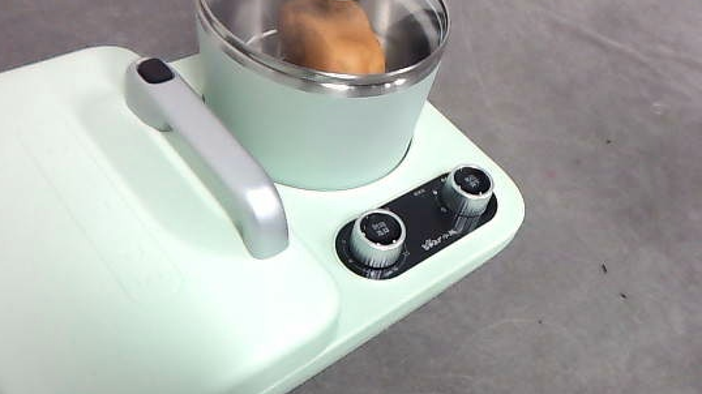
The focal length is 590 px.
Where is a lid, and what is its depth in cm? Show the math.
Position in the image: (244, 4)
Endpoints: (208, 31), (448, 31)
Apparent size = 448 − 208 = 240 px
Real size ≈ 14.7 cm
Depth = focal length × real size ÷ apparent size = 590 × 14.7 ÷ 240 = 36.1 cm
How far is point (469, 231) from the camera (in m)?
0.403
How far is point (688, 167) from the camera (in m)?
0.583
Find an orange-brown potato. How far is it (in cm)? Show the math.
Position in the image: (329, 37)
Endpoints: (279, 27), (378, 42)
Apparent size = √((378 − 279)² + (42 − 27)²) = 100 px
Real size ≈ 6.3 cm
Depth = focal length × real size ÷ apparent size = 590 × 6.3 ÷ 100 = 37.2 cm
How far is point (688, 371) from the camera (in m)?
0.446
